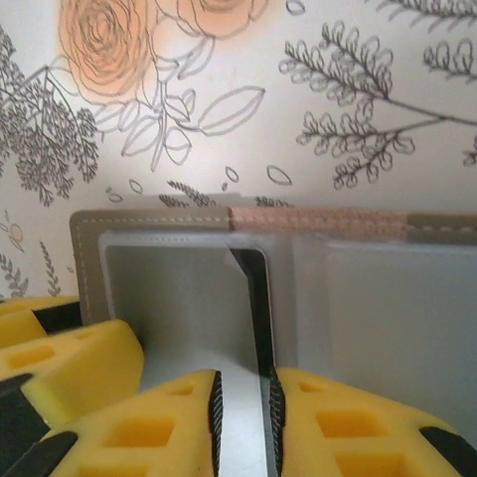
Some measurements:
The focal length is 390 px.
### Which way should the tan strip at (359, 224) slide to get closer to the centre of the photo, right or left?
left

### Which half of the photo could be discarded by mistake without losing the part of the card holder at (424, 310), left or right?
left

